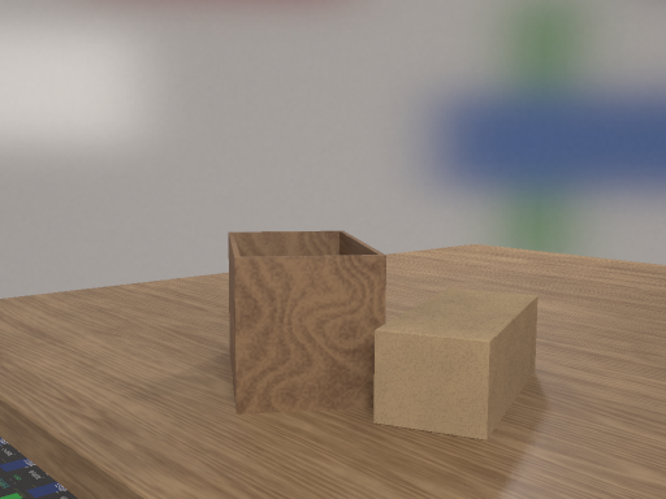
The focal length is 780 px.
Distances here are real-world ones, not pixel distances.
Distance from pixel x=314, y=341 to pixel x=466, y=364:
9.5 centimetres
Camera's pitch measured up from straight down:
83 degrees
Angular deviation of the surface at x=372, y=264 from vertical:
0 degrees
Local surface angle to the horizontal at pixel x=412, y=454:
0 degrees
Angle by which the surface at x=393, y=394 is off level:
90 degrees
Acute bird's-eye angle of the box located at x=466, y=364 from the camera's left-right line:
66 degrees
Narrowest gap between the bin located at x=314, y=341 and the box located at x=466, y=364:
0.5 centimetres
